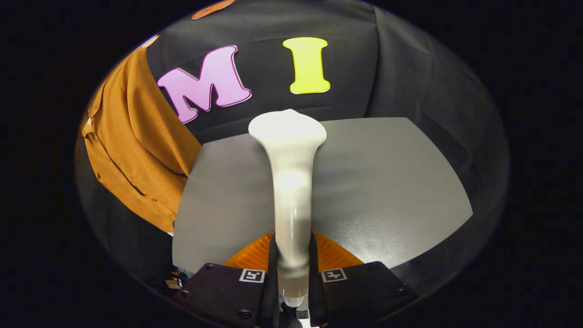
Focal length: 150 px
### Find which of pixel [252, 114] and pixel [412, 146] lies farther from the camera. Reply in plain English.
Pixel [252, 114], by depth.

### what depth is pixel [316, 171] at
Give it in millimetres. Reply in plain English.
Around 205 mm.

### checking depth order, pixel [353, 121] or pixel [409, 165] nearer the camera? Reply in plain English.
Pixel [409, 165], by the look of it.

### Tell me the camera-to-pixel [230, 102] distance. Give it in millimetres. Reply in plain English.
Somewhere near 504 mm.

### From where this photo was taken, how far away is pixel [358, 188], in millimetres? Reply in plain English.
Depth: 180 mm.

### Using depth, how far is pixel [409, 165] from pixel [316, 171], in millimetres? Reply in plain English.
I get 156 mm.

